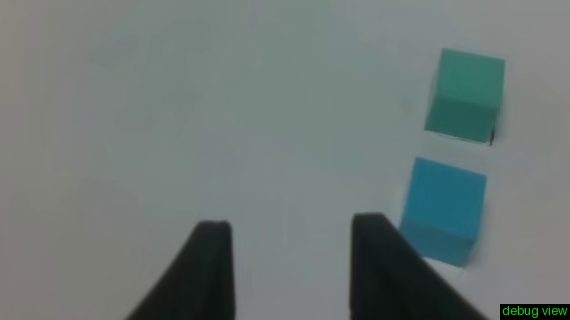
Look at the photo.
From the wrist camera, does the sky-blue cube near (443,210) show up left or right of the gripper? Horizontally, the sky-blue cube near (443,210) is offset from the gripper to the right.
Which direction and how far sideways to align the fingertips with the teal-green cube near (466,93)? Measured left/right from the fingertips, the teal-green cube near (466,93) sits 125 mm to the right.
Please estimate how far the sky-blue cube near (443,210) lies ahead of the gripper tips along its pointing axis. Counting only the direction the gripper points, the sky-blue cube near (443,210) is ahead of the jaw tips by 184 mm.
